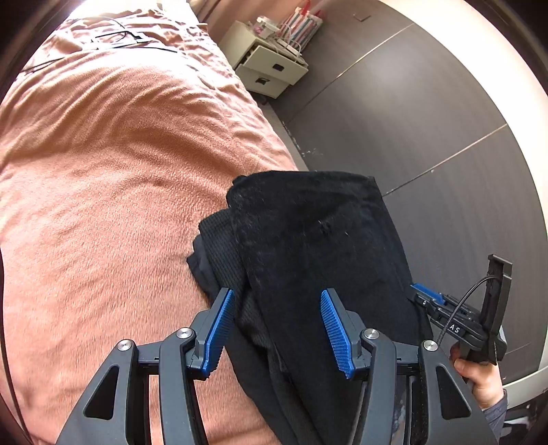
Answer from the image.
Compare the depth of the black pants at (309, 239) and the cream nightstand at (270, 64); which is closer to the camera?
the black pants

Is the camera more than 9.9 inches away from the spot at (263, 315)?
nope

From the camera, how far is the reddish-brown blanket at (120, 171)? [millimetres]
~165 millimetres

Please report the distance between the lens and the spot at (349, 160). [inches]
~38.1 inches

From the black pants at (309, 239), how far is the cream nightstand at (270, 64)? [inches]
~42.8 inches

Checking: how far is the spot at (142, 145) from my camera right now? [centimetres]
~18.3 centimetres

